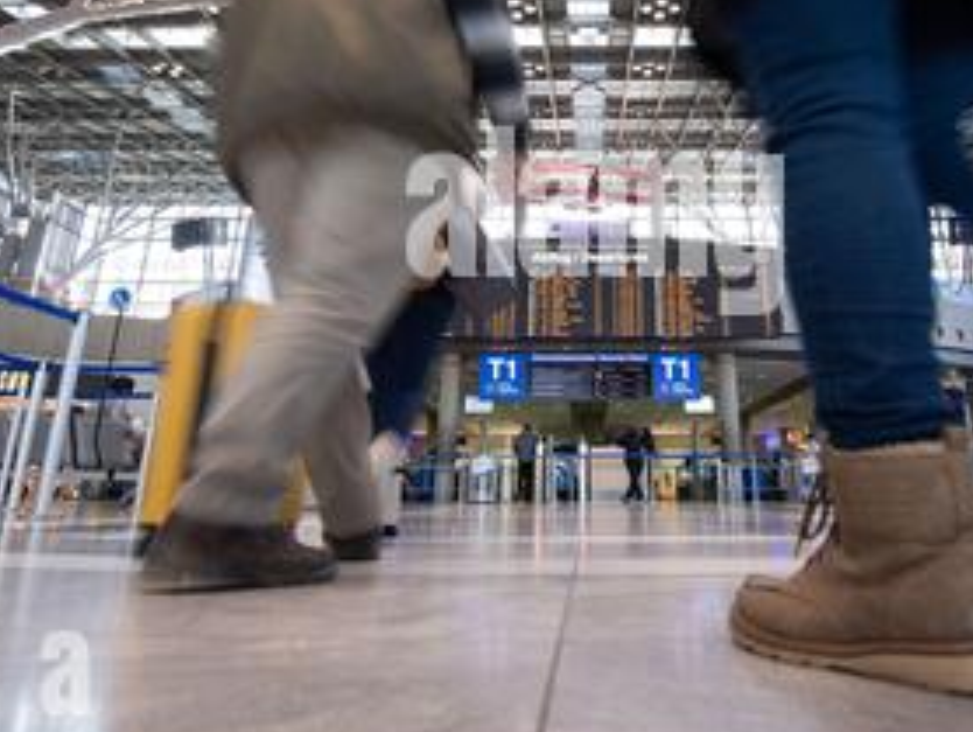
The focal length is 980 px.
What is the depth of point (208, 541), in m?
1.417
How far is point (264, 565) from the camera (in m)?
1.455
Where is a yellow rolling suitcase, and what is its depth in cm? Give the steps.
Position in the image: (190, 397)
Edge pixels: (145, 548), (215, 302)
Span in pixels = sqrt((215 - 145)^2 + (548 - 302)^2) = 256 px
Actual span: about 57.1 cm
Distance from the camera = focal length * actual span / span in pixels = 980 * 57.1 / 256 = 218.6 cm
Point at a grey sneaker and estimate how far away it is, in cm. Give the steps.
Position in the image: (229, 558)
Edge pixels: (145, 558), (337, 565)
Span in pixels = sqrt((337 - 145)^2 + (565 - 558)^2) = 192 px
Actual span: about 27.9 cm
Distance from the camera = focal length * actual span / span in pixels = 980 * 27.9 / 192 = 142.4 cm
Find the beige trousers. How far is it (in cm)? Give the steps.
Position in the image: (313, 334)
Edge pixels: (267, 523), (358, 131)
Span in pixels = sqrt((358 - 267)^2 + (523 - 131)^2) = 402 px
Actual span: about 62.8 cm
Distance from the camera = focal length * actual span / span in pixels = 980 * 62.8 / 402 = 153.1 cm
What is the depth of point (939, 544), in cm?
89.2
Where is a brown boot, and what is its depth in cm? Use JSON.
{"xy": [894, 583], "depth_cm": 89.9}
